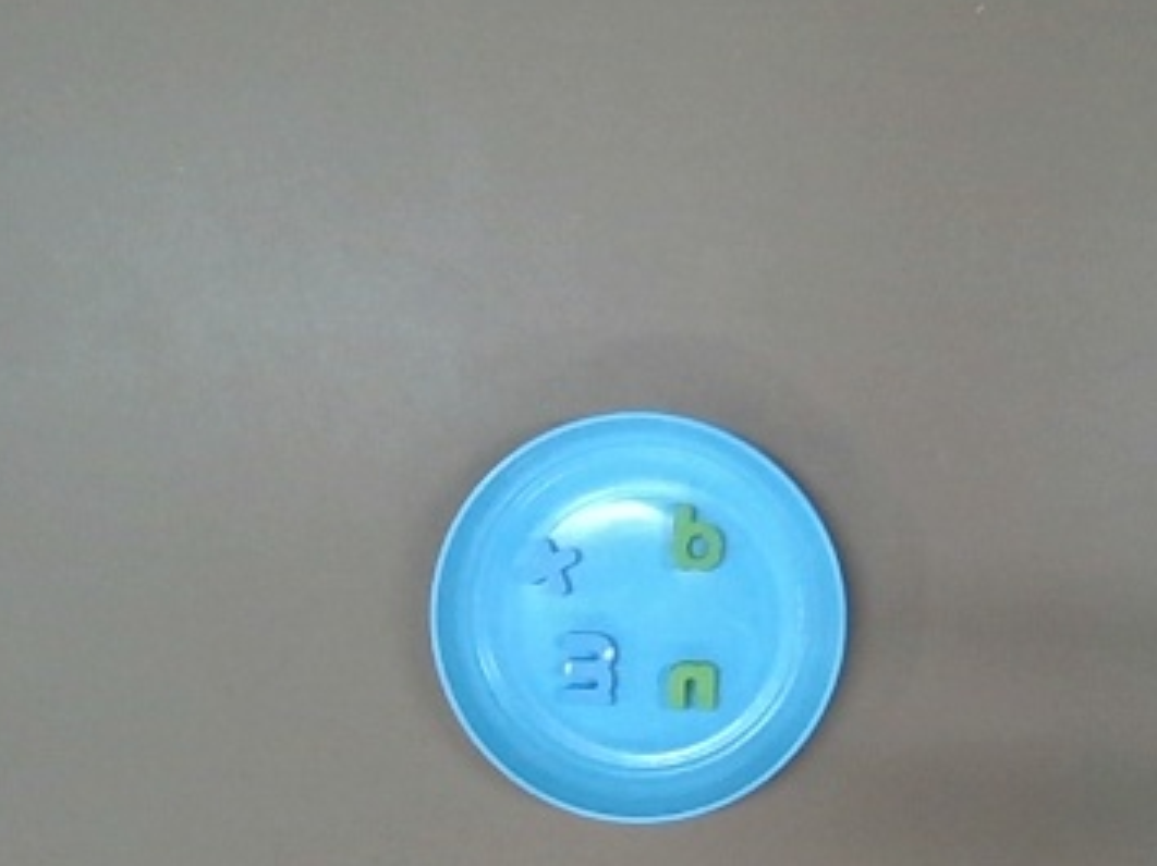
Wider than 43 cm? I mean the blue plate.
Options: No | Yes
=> No
